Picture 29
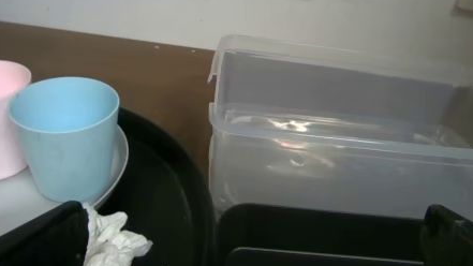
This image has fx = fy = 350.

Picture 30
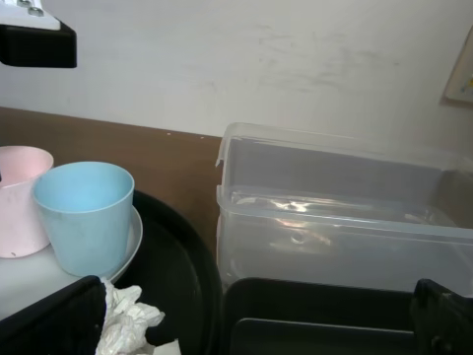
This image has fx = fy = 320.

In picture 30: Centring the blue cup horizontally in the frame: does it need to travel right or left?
Right.

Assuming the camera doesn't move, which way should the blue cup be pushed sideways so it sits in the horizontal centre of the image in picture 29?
Right.

